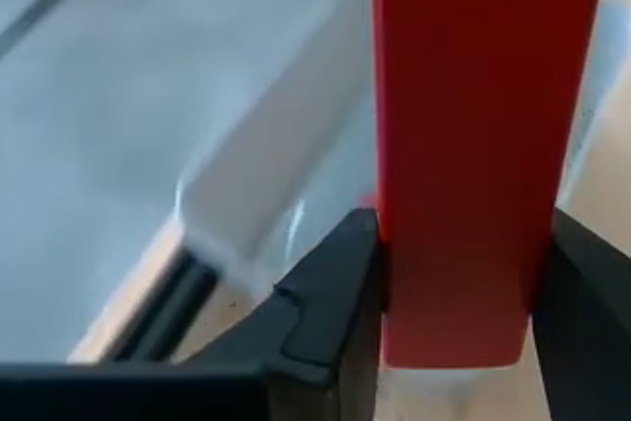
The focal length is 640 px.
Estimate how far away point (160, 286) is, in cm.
29.7
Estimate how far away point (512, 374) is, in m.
0.277
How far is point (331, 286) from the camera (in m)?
0.076
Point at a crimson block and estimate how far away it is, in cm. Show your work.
Position in the image: (476, 126)
Endpoints: (378, 143), (567, 143)
Size in the image = 567 - 378 = 189 px
Real size ~ 2.4 cm
Depth = focal length * real size / size in the image = 640 * 2.4 / 189 = 8.1 cm
